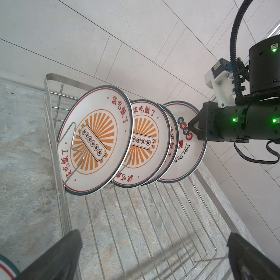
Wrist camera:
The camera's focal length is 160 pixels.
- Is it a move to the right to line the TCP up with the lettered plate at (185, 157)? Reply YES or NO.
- YES
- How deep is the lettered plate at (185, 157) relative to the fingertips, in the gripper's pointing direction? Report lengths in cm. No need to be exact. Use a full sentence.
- Measured along the approach axis, the fingertips are short of the lettered plate at (185, 157) by 27 cm.
